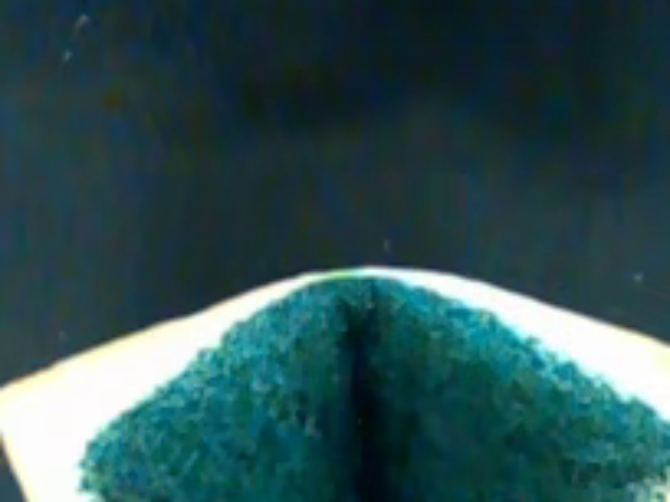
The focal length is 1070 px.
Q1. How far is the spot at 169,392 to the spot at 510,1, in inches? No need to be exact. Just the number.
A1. 6

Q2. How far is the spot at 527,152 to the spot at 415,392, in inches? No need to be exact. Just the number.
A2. 5

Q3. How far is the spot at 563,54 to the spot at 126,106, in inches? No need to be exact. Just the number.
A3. 3

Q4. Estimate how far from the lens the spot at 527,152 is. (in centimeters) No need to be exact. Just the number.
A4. 20

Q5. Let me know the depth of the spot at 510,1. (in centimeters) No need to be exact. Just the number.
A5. 20

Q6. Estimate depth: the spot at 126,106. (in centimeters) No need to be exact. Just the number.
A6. 20

